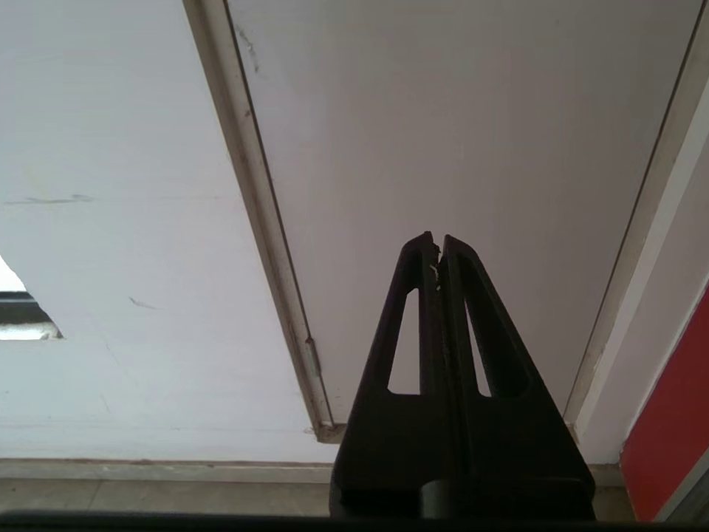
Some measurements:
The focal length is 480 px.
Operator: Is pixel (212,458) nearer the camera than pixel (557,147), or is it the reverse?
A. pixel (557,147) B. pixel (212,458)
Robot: A.
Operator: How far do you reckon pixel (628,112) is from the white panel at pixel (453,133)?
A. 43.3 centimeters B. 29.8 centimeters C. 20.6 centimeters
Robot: B.
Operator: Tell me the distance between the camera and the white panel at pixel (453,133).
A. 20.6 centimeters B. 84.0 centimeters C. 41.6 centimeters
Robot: B.
